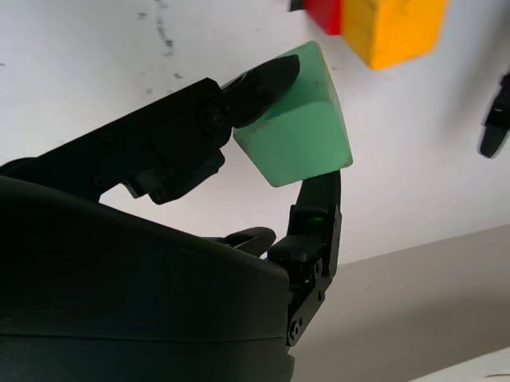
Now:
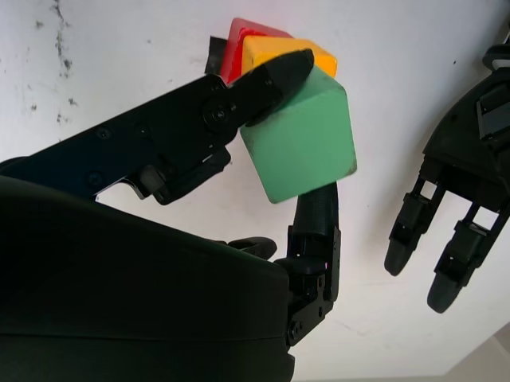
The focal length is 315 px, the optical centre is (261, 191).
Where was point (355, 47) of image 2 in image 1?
out of view
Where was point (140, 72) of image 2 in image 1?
[231, 29]
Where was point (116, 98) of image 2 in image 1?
[214, 61]
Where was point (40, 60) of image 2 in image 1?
[147, 48]
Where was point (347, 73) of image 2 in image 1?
out of view
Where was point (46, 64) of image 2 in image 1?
[152, 49]
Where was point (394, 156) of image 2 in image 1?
[479, 36]
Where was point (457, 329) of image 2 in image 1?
out of view
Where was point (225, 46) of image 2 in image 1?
out of view
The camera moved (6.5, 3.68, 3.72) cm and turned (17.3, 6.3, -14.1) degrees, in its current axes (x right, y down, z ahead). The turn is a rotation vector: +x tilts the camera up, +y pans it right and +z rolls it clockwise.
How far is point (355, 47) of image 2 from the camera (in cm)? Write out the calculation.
Match in image 1: out of view, so can't triangulate
Depth by eye ≈ 26.1 cm
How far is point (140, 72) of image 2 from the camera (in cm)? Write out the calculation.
Match in image 1: (231, 29)
Lens distortion: small
Corrected for the turn = (231, 29) rotated by (-17.3, -6.3, 14.1) degrees = (226, 128)
Parallax in x = 226 - 140 = 86 px
Pixels from centre = 226 - 261 = -35 px
Depth = (focal length × move right - pixels from centre × move ahead) / parallax = (315 × 6.5 - (-35) × 3.72) / 86 = (2047.5 - (-130.2)) / 86 = 2177.7 / 86 = 25.3 cm
